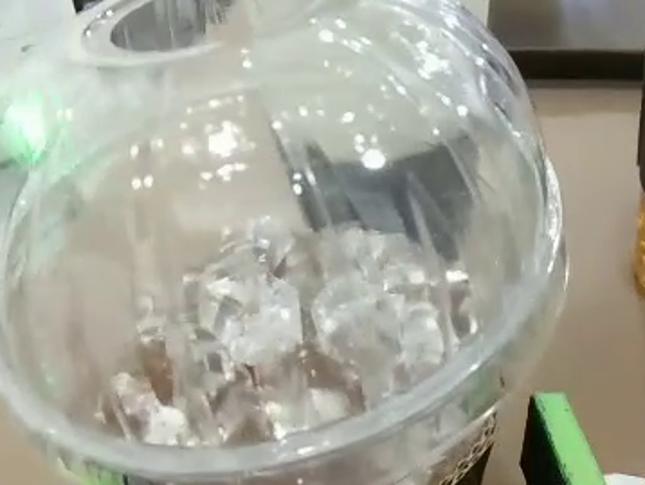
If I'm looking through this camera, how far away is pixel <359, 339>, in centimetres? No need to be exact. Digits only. 7
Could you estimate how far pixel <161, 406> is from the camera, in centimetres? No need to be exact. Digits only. 7
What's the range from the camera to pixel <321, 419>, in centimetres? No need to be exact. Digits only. 7
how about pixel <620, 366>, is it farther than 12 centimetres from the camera yes
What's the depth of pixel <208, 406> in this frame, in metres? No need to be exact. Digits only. 0.07
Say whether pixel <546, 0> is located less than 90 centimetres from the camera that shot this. yes
